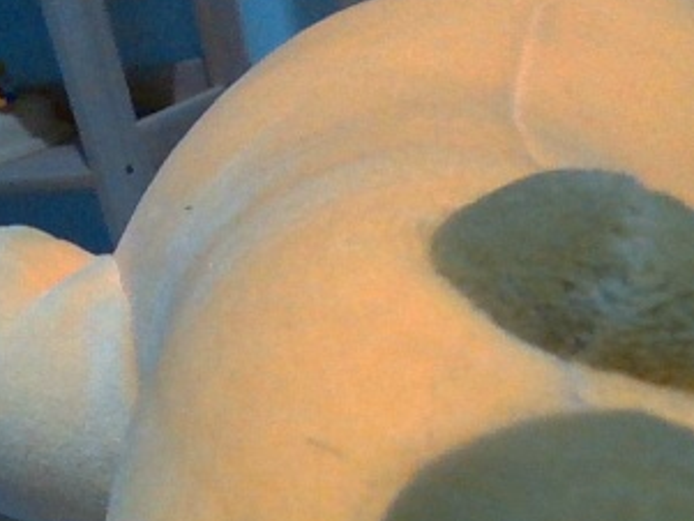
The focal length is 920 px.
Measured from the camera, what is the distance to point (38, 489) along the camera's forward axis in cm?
11.5

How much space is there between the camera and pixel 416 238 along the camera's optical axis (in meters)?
0.075

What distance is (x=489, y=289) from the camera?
68 millimetres

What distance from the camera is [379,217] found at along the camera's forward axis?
7.8 cm

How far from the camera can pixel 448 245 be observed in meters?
0.072

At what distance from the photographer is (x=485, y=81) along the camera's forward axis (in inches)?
4.46

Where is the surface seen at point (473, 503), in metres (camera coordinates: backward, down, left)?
(-0.056, 0.015, -0.008)

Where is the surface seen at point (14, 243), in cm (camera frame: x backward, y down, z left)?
(-13.7, -0.3, 5.0)

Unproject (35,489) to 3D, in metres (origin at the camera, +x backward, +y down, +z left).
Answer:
(-0.115, 0.030, 0.040)

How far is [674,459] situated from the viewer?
5.7 cm

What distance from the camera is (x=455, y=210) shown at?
0.254 ft

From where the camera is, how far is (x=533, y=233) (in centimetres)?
6.9
